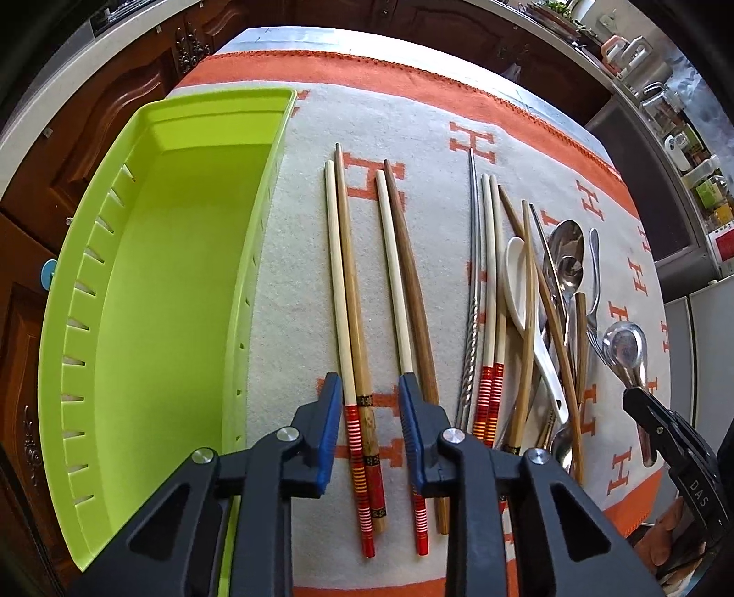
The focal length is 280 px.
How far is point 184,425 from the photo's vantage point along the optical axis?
0.115 m

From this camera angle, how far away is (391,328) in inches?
5.90

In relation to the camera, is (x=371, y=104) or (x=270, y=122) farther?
(x=371, y=104)

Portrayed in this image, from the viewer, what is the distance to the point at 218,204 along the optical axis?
0.479 ft

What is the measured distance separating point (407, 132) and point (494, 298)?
147mm

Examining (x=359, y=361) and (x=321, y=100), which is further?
(x=321, y=100)

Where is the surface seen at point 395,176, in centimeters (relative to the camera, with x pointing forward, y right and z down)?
(17.7, 2.0, -9.2)

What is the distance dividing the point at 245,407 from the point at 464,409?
113mm

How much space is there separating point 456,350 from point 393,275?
0.055 m

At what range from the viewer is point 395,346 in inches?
5.81

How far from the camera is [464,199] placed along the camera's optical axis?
184 mm

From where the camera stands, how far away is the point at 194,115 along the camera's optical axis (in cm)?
12.7

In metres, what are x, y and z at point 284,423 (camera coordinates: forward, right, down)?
(0.127, -0.040, 0.054)

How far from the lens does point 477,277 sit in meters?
0.164

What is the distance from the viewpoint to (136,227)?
0.130 metres

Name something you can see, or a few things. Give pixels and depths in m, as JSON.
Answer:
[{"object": "lime green tray", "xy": [183, 256], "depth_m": 0.135}, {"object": "white ceramic spoon", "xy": [516, 288], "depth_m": 0.164}]

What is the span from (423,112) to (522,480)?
0.880 ft

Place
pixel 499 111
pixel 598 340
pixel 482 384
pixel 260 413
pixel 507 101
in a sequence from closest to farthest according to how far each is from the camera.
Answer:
pixel 260 413 → pixel 482 384 → pixel 598 340 → pixel 499 111 → pixel 507 101
